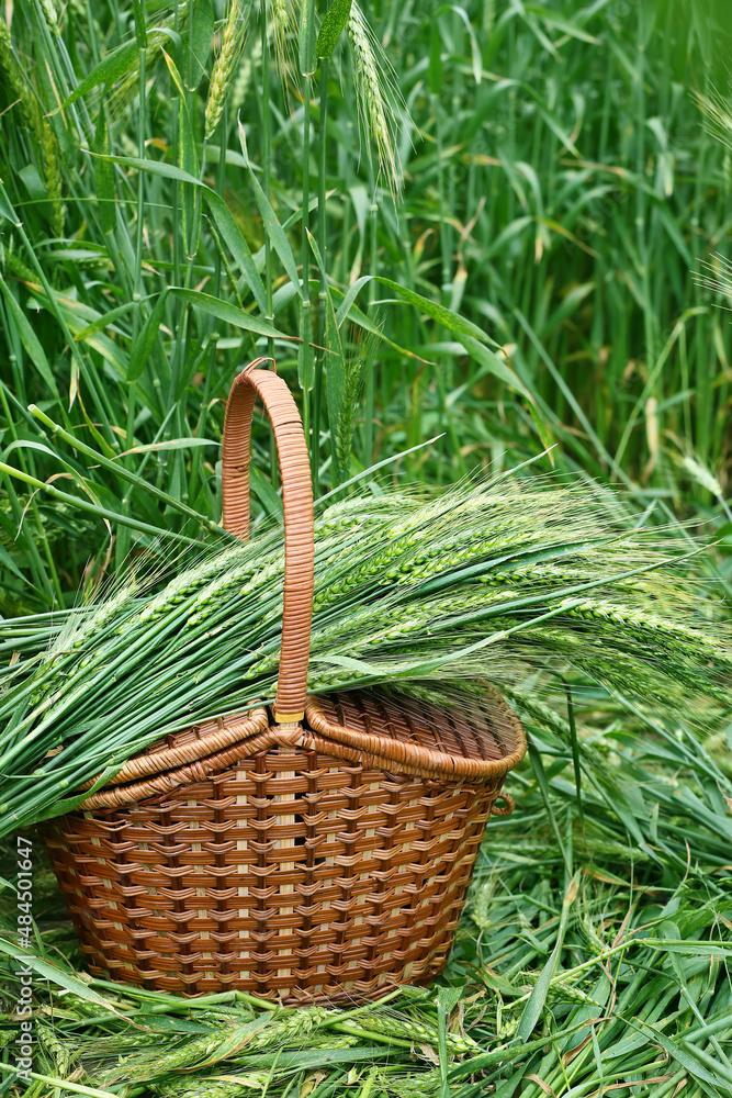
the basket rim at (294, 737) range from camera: 33.8 inches
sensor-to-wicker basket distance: 34.7 inches
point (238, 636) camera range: 37.0 inches
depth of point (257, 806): 34.5 inches
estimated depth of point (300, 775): 34.4 inches
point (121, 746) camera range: 34.5 inches
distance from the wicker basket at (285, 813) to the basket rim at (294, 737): 2.3 inches
